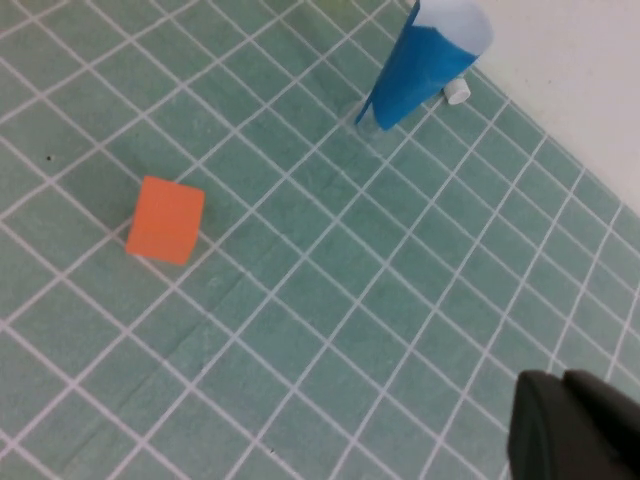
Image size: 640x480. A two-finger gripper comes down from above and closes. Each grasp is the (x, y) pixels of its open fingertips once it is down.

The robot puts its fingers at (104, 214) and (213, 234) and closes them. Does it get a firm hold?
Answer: Yes

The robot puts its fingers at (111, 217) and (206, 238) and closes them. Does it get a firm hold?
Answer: Yes

